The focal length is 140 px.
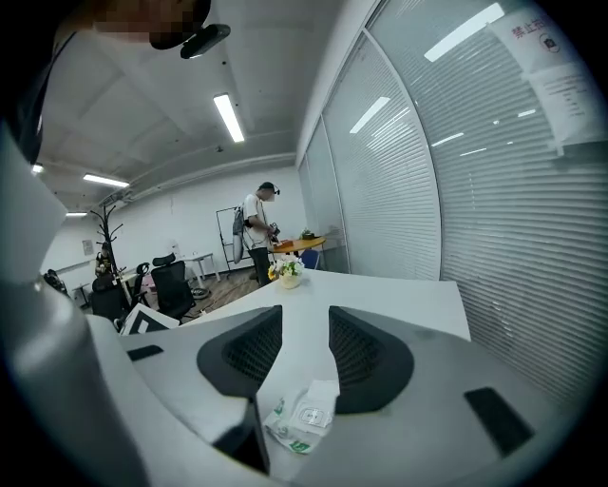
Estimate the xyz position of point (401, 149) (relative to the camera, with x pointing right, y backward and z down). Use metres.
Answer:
(0.550, -0.653, -0.507)

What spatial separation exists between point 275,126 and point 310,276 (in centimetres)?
391.9

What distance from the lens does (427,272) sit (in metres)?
0.657

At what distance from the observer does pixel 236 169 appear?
3.729 meters

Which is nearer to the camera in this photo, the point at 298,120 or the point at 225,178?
the point at 298,120

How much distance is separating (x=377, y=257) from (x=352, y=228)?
455 mm

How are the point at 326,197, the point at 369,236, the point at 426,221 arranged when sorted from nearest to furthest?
the point at 426,221 < the point at 369,236 < the point at 326,197

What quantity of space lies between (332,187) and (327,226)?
748 millimetres

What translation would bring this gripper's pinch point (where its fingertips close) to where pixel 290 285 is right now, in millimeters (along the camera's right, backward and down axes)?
(-79, -708, 222)

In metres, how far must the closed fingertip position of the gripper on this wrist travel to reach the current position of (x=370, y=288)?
0.651

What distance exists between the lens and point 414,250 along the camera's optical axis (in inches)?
29.25

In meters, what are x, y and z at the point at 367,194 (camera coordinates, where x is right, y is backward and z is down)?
(0.514, -1.108, -0.365)

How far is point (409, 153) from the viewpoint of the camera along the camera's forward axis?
0.608 m

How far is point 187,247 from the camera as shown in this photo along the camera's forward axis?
3.691 meters

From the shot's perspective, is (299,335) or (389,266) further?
(389,266)

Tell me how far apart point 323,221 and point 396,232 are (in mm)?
1671

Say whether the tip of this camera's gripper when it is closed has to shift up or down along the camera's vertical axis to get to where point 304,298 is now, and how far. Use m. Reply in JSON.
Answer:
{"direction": "down", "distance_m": 0.238}

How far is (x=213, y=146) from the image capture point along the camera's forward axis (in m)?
2.713

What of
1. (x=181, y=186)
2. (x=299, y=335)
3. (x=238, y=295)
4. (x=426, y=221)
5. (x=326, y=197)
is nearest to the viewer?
(x=299, y=335)

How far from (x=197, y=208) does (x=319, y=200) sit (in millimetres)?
3679

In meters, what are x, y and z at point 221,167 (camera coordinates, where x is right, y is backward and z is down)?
(-2.179, -3.252, -1.858)

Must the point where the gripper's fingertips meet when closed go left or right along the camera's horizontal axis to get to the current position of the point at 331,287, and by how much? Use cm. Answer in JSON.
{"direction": "right", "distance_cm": 14.4}

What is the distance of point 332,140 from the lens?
1443 millimetres

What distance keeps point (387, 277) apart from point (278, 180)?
3.750 meters

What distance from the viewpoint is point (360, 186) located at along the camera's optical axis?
1.176m

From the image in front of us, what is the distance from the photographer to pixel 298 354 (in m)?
0.354

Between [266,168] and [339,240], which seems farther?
[266,168]
